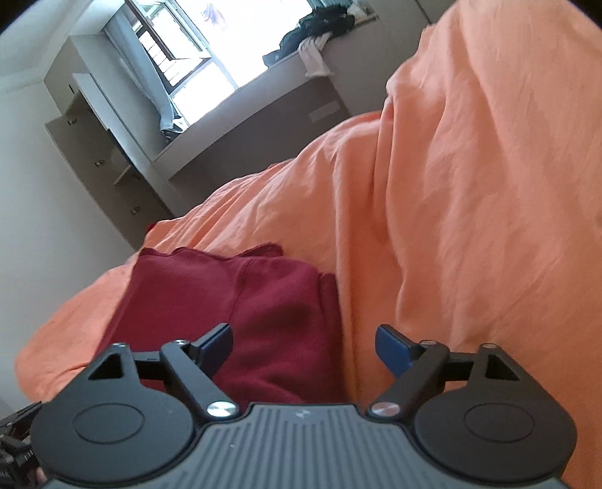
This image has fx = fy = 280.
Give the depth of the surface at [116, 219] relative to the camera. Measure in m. 1.942 m
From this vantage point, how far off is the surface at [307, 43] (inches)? 49.6 in
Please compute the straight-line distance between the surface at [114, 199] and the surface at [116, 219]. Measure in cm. 19.6 cm
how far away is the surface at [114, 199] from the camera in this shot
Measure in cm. 196.2 cm
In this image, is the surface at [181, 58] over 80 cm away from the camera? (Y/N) Y
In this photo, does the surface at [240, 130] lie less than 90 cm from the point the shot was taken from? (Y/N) N
